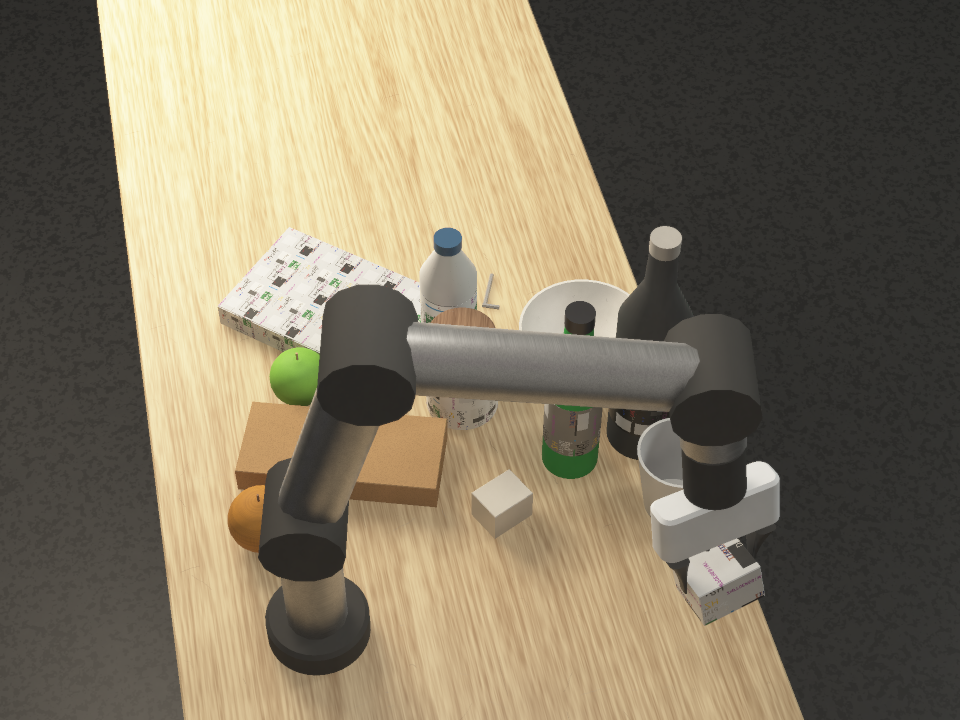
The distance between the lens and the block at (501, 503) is 1.7 m.
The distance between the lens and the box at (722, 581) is 1.6 m.
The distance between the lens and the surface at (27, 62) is 3.5 m.
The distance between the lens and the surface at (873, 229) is 3.2 m.
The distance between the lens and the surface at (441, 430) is 1.8 m.
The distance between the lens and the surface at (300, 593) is 1.6 m.
